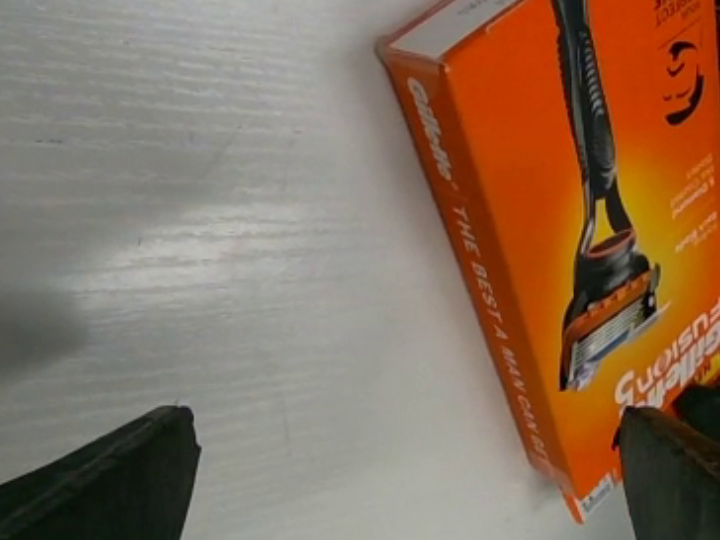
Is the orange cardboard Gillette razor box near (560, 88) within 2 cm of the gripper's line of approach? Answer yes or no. no
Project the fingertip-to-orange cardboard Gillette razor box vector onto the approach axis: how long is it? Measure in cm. 8.7
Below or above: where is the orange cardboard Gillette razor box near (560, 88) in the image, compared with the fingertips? above
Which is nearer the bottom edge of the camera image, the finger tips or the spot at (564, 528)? the spot at (564, 528)
